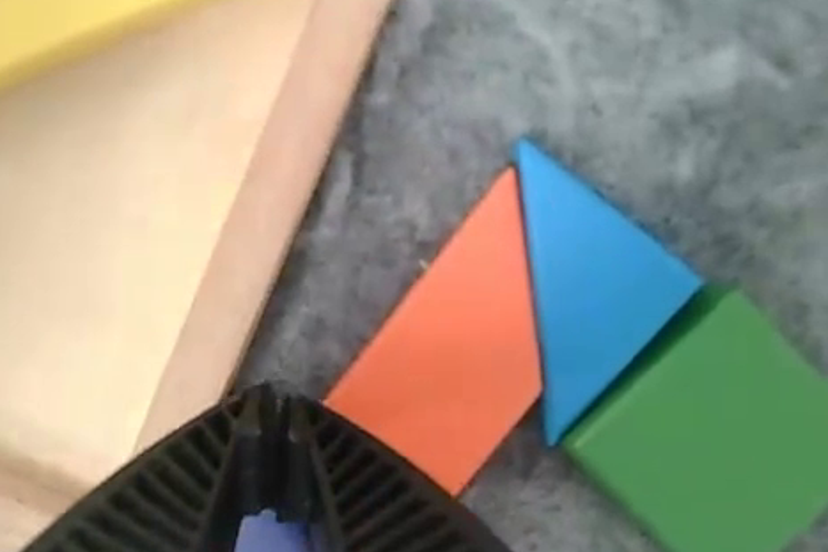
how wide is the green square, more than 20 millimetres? yes
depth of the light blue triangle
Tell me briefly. The depth is 120 millimetres.
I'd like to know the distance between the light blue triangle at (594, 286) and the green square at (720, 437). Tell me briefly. Straight line: 30 millimetres.
